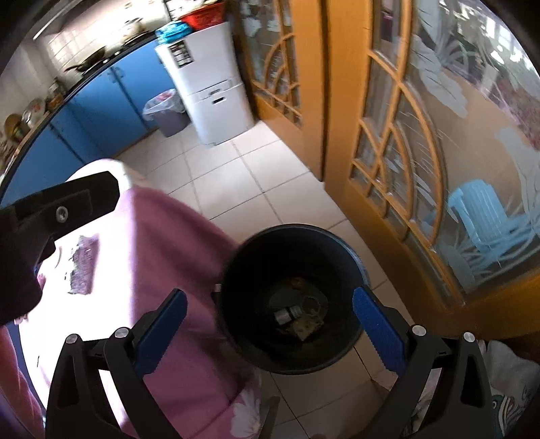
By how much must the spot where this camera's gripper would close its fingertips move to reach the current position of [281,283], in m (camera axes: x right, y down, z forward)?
(0.026, 0.094, 0.347)

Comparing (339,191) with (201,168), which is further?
(201,168)

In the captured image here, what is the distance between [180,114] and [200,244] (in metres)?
1.275

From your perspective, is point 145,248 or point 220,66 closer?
point 145,248

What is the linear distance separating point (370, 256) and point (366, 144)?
1.389 feet

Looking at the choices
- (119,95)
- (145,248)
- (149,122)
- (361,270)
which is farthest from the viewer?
(149,122)

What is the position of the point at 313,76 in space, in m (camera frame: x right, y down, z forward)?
(0.129, -0.456, 0.485)

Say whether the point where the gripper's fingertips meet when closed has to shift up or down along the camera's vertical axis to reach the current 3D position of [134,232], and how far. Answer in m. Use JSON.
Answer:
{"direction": "up", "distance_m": 0.032}

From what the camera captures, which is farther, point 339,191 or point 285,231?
point 339,191

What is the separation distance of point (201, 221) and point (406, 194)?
479 millimetres

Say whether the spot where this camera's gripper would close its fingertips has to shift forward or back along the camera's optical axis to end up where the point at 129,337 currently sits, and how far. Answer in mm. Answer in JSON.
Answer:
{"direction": "back", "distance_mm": 70}

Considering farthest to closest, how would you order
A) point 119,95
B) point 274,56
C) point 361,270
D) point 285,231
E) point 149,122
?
1. point 149,122
2. point 119,95
3. point 274,56
4. point 285,231
5. point 361,270

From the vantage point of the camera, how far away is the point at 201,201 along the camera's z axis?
0.952m

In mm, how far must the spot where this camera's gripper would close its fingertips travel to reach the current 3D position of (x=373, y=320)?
67

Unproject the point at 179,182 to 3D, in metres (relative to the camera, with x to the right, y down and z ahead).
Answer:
(-0.501, -0.255, 1.042)

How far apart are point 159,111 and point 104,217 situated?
1289 millimetres

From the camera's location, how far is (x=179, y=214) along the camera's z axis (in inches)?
12.51

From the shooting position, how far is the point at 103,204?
0.063m

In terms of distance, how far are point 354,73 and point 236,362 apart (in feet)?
2.218

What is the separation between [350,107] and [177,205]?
472 millimetres

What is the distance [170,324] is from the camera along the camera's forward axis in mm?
84

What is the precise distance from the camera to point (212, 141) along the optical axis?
1116 mm

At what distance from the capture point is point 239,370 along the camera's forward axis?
32.6cm

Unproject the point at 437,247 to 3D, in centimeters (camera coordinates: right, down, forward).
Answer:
(40.9, 4.6, 38.0)

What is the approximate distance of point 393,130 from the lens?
34.9cm

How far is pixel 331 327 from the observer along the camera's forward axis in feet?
1.307

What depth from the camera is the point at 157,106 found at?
1050mm
